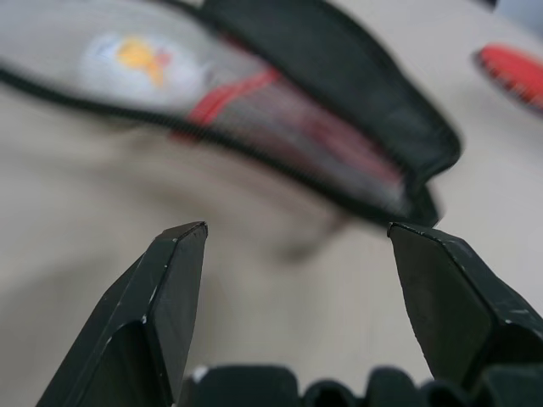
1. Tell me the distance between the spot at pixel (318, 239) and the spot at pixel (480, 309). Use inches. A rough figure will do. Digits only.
4
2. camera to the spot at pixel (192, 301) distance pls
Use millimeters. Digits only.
82
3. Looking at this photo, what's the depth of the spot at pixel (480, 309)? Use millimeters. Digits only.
62
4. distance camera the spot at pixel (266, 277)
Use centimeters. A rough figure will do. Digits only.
13
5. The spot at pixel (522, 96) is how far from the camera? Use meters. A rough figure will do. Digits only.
0.35
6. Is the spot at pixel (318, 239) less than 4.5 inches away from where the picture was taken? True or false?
False.
